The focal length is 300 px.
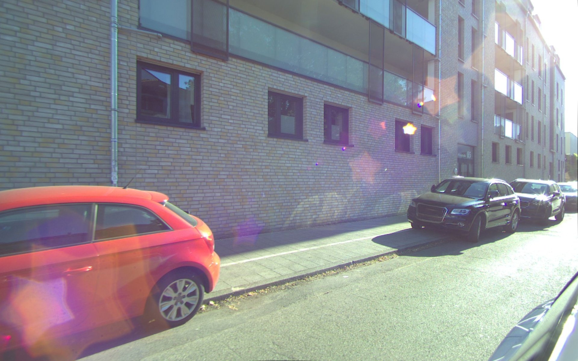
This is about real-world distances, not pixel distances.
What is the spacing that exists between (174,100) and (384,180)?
7.86 m

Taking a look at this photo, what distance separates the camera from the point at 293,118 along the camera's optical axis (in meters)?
8.83

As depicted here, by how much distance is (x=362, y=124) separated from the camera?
10312 mm

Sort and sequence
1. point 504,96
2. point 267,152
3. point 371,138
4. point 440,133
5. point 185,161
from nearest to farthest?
point 185,161
point 267,152
point 371,138
point 440,133
point 504,96

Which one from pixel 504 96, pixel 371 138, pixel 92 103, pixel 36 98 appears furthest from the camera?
pixel 504 96

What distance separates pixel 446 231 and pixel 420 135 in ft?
18.3

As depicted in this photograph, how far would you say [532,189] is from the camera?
12.0 m

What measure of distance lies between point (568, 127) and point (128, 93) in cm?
5090

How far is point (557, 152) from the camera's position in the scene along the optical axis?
32.4 metres

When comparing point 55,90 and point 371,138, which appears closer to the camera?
point 55,90

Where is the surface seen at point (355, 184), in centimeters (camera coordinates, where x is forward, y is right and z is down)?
(1007, 238, 25)

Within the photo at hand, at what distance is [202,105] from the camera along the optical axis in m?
6.80

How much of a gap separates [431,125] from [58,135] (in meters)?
13.8

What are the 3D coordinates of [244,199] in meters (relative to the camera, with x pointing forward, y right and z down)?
(7.38, -1.00, 0.52)

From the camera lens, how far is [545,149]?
90.9 ft

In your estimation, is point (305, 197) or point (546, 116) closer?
point (305, 197)

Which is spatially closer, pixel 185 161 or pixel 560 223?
pixel 185 161

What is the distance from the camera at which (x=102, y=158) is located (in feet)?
18.0

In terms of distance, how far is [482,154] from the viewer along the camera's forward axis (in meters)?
17.1

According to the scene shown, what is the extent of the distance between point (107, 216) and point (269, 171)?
5183mm

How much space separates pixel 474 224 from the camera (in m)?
7.71

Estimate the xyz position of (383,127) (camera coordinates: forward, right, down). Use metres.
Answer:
(11.12, 3.65, -1.78)

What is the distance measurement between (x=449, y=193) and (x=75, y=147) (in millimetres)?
9028
